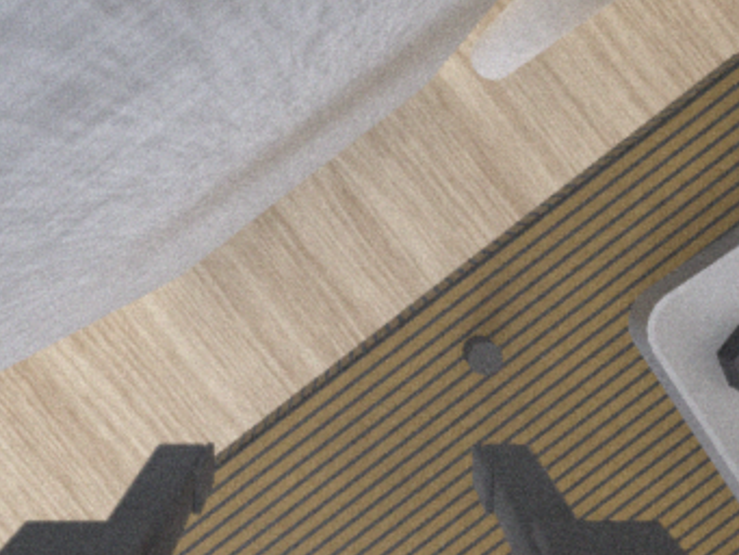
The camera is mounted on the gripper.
Prompt: Which is at less depth: the spot at [92, 428] or the cap located at [482, 354]?
Response: the cap located at [482, 354]

Prompt: the depth at the spot at [679, 63]?
Response: ~1.36m

Prompt: Now find how far the spot at [731, 168] is from the cap located at [482, 354].
Response: ~0.19m

Prompt: How long would a straight line from the spot at [92, 428] to the spot at [102, 63] be?
Response: ~1.35m

Prompt: Based on this photo, what's the distance between the spot at [53, 202] and the spot at [642, 423]?
Response: ~0.36m

Prompt: What distance is there between the spot at [510, 289] and the spot at [679, 63]?
Response: ~1.13m

Prompt: Camera-to-spot at [53, 202] range?
Response: ~0.24m

Prompt: At what distance from the camera does the spot at [731, 168] appear?
Response: ~0.44m

